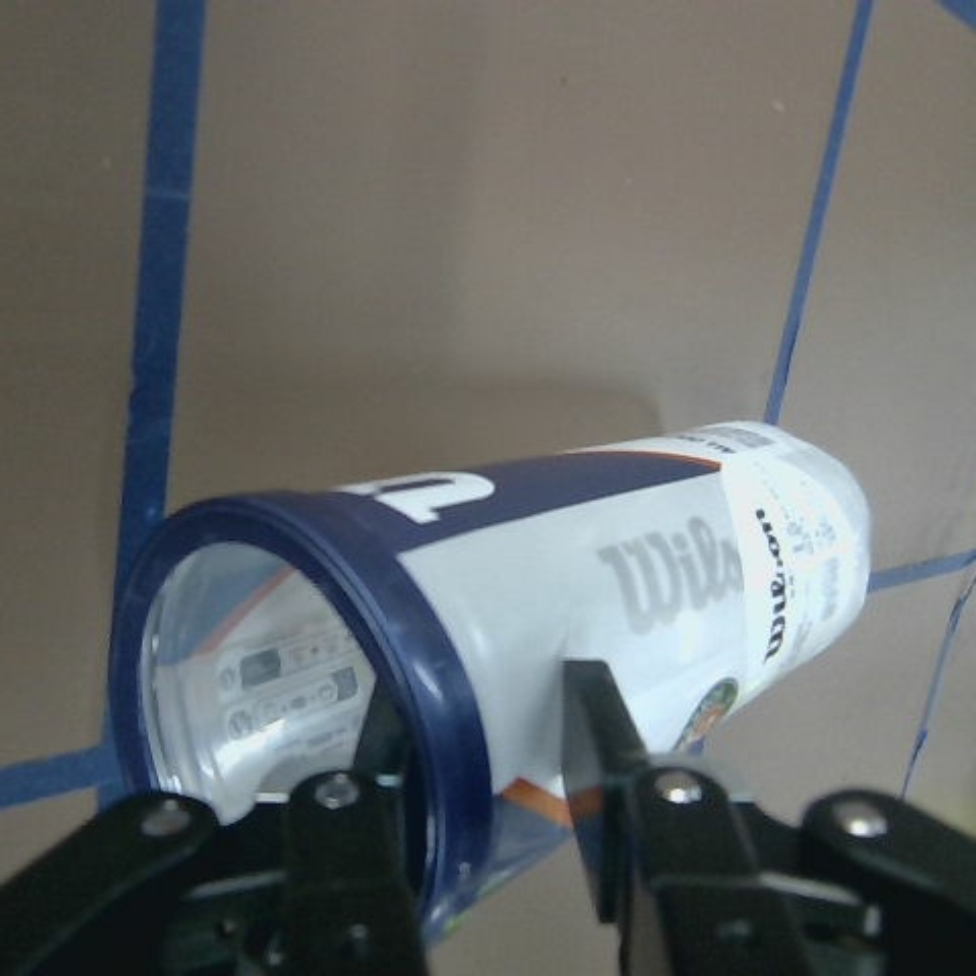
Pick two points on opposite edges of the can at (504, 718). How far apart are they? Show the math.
True span ≈ 6.5 cm
Endpoints: (468, 471), (526, 866)
Span in pixels = √((526 - 468)² + (866 - 471)²) = 399 px
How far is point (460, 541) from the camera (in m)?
0.146
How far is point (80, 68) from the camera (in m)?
0.168
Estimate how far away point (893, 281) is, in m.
0.382
